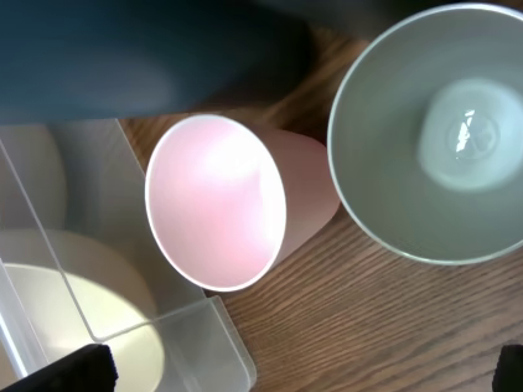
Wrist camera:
The arm brings its fingertips to the bowl at x=460, y=135 by translating the gripper 3.0 inches to the right, 1.1 inches up and 4.8 inches forward.
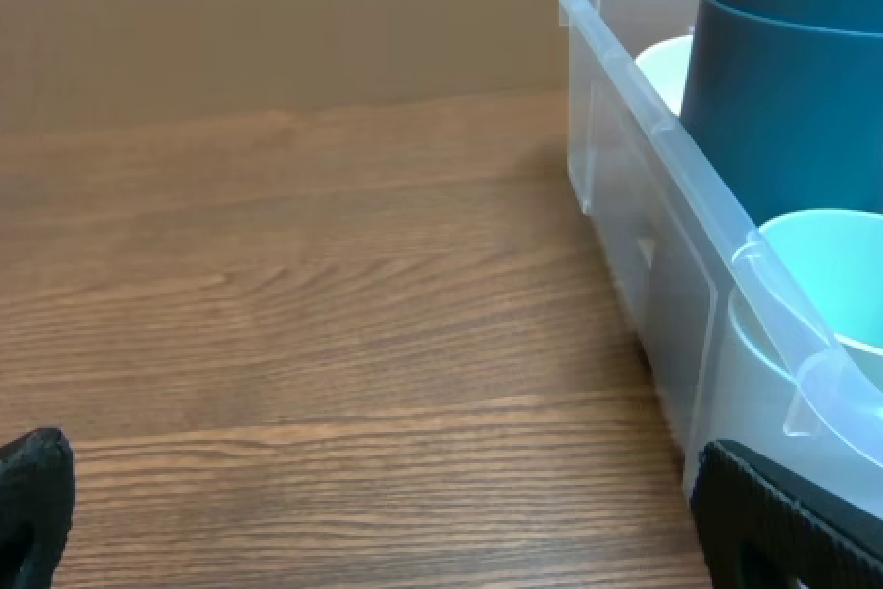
The arm brings its fingertips to the blue cup at x=815, y=110 by translating the gripper 5.5 inches to the right, 0.7 inches up and 5.3 inches forward.
